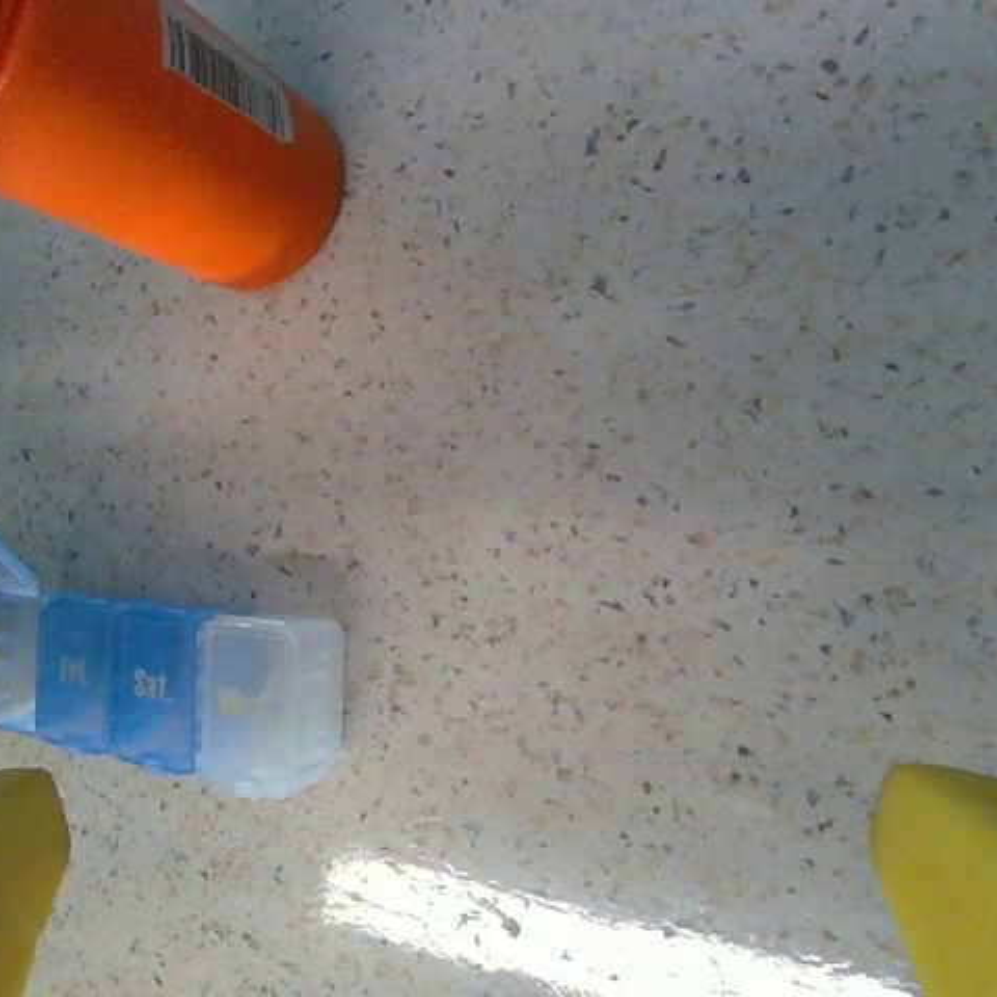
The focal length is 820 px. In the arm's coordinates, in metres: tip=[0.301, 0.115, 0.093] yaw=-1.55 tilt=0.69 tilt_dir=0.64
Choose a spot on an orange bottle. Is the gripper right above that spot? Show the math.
Orange bottle: pixel (111, 115)
Spot straight below the gripper: (642, 703)
Offset right in the picture ≈ -0.074 m
Offset up in the picture ≈ 0.111 m
Picture right, in the arm's axes = (cos(yaw), sin(yaw)) = (cos(-1.55), sin(-1.55)) = (0.021, -1.000)
Picture up, in the arm's axes = (-sin(yaw), cos(yaw)) = (1.000, 0.021)
Move = offset right × picture right + offset up × picture up = -0.074 × (0.021, -1.000) + 0.111 × (1.000, 0.021) = (0.109, 0.076) m
Goal = tip + move = (0.301, 0.115) + (0.109, 0.076) = (0.410, 0.191) m
Length of the move = √(0.109² + 0.076²) = 0.133 m
Lined up (within 0.02 m)? 0.133 ≥ 0.02, so no
